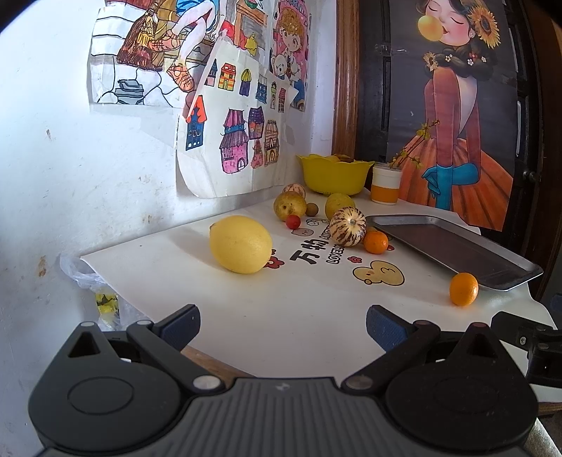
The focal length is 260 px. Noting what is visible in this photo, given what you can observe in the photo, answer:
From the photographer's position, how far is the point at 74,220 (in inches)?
7.47

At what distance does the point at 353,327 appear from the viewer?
0.188 metres

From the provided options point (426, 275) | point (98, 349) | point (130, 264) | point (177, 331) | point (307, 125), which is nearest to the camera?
point (98, 349)

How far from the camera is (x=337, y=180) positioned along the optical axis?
2.053 ft

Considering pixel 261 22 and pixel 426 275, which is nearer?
pixel 426 275

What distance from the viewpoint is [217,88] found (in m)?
0.332

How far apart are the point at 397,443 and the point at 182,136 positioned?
0.357 metres

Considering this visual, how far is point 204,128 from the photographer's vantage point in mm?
335

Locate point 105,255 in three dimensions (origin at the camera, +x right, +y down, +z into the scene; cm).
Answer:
(-16.1, 1.1, 19.5)

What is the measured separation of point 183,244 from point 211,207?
0.144 meters

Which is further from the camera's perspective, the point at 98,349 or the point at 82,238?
the point at 82,238

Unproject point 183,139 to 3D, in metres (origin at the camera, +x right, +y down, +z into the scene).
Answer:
(-0.132, -0.138, 0.305)

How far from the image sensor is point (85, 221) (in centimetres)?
20.3

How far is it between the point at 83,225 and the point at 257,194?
0.366 metres

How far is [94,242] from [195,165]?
0.175 m

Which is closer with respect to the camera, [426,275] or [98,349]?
[98,349]

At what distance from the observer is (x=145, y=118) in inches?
9.49

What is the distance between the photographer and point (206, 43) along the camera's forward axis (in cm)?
28.1

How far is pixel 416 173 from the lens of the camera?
893mm

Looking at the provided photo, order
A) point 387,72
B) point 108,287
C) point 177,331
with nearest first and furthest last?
1. point 177,331
2. point 108,287
3. point 387,72

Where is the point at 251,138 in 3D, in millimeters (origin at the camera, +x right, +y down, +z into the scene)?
(-57, -191, 443)

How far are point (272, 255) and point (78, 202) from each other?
0.222 meters

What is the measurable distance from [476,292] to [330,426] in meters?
0.239
